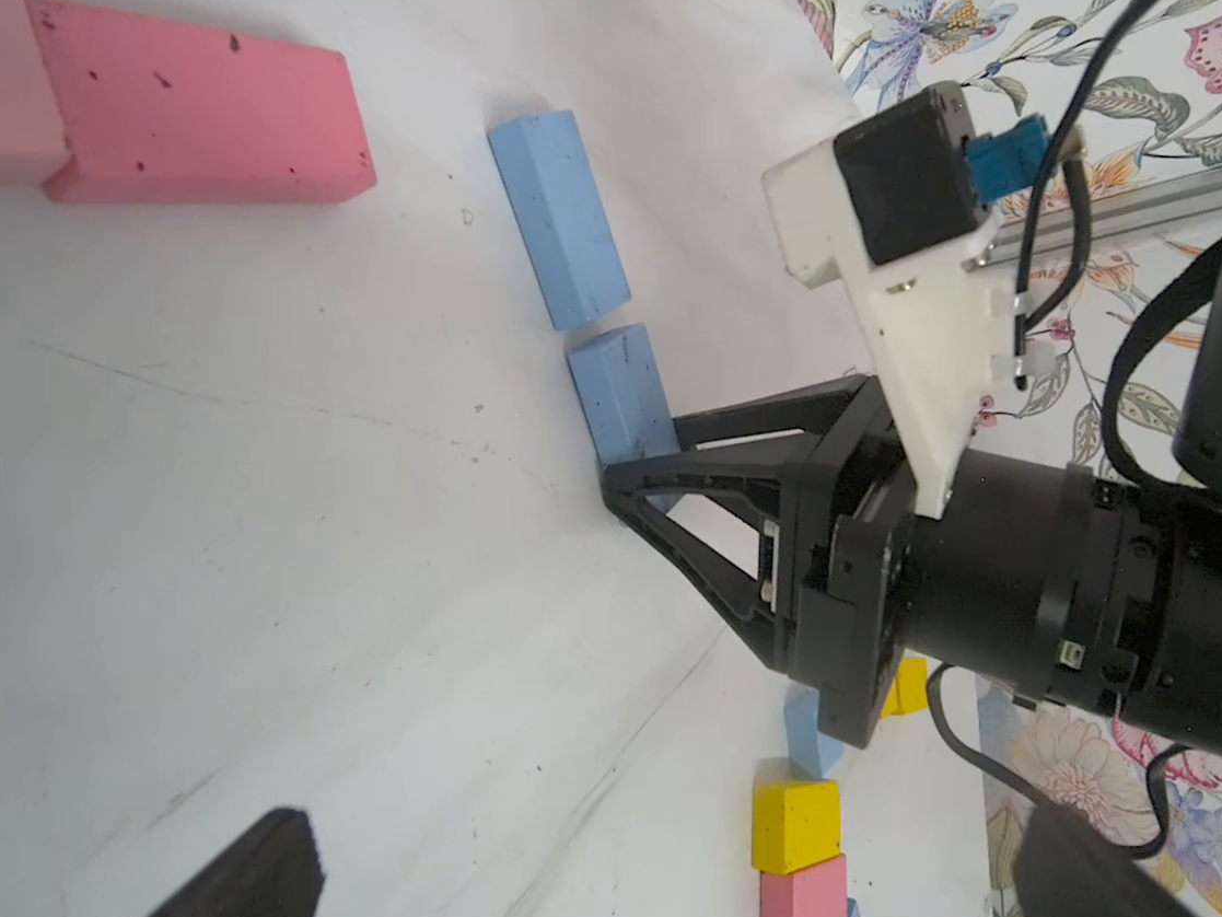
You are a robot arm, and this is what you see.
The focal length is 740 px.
In this picture, how far from the camera is the yellow block near (794, 810)? Answer in a sentence.
It's roughly 12.2 inches from the lens.
Judging by the image, how wide do you think the blue block near (539, 153) is? Tell me briefly.
About 1.1 inches.
Taking depth into account, what's the distance between the yellow block near (794, 810) and the blue block near (539, 153)? Tell me briefly.
Around 10.2 inches.
At what distance from the camera does the blue block near (539, 153) appear? Tell me briefly.
Depth: 8.8 inches.
